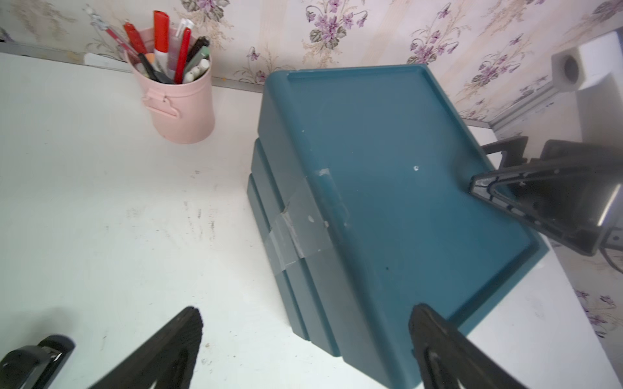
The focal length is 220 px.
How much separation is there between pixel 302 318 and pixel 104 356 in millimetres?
222

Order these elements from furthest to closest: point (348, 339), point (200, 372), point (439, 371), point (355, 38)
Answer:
point (355, 38) → point (200, 372) → point (348, 339) → point (439, 371)

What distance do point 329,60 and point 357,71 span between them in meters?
0.302

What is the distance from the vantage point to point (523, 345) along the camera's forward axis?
40.7 centimetres

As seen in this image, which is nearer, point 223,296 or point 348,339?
point 348,339

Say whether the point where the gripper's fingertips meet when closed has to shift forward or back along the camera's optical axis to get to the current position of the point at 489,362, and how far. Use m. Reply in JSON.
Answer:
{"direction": "back", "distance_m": 0.032}

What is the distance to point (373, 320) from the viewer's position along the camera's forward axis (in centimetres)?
13.3

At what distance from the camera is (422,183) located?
184mm

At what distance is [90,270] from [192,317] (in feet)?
0.933

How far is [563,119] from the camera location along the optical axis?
0.607 metres

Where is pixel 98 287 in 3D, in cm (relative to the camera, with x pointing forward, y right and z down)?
(26.1, -25.1, 10.8)

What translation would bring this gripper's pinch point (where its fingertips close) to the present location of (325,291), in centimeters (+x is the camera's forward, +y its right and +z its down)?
(8.0, 1.4, 2.5)

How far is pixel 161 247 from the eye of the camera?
0.963 feet

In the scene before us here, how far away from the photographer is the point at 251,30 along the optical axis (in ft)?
1.282

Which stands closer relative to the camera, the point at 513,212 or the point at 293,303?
the point at 513,212

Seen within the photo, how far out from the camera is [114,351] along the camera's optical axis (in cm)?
24.5

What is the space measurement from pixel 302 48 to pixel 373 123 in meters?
0.328

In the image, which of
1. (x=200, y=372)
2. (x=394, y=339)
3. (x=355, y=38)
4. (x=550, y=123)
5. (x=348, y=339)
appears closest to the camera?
(x=394, y=339)

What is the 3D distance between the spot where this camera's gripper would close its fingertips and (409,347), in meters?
0.080

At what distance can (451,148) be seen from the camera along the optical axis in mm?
211

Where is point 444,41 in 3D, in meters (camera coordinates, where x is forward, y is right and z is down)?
(0.473, 0.296, -0.304)

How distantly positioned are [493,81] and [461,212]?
62.9cm

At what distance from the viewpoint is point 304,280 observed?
0.211m

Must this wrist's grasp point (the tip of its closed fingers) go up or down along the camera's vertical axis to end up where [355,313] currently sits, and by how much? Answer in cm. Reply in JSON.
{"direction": "down", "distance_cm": 2.5}

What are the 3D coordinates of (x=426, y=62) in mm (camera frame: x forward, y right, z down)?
(508, 276, -282)

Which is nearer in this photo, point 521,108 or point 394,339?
point 394,339

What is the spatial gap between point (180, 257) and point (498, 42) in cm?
75.3
